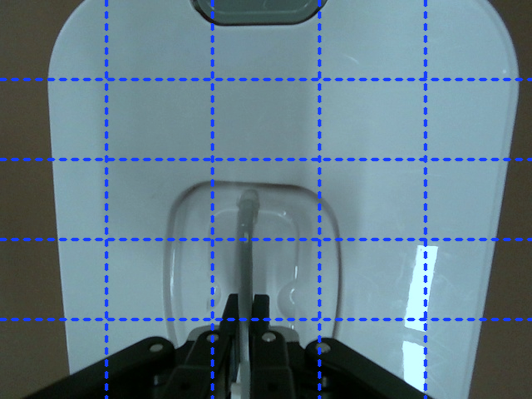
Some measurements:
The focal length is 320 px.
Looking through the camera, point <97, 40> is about 6.5 inches away.
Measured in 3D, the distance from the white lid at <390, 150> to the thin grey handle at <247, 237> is 3.3 inches.
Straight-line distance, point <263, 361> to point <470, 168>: 5.2 inches.
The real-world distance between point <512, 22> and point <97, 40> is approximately 8.1 inches.
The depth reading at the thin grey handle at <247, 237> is 6.5 inches.
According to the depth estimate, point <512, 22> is 6.1 inches from the camera.
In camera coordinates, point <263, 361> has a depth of 3.9 inches.
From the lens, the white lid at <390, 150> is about 6.2 inches away.
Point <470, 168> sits 6.1 inches from the camera.
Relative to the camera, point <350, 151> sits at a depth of 6.3 inches.
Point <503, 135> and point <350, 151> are 2.9 inches apart.
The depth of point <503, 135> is 6.1 inches.
